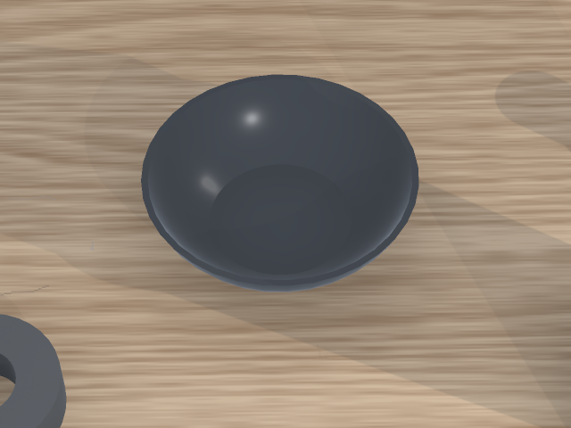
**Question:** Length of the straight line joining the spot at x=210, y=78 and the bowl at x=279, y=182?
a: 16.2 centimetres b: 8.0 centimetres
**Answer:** b

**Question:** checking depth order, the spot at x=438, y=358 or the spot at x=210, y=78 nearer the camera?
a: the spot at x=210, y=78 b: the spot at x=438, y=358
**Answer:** b

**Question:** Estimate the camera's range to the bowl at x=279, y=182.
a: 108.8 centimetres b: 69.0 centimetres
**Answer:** b

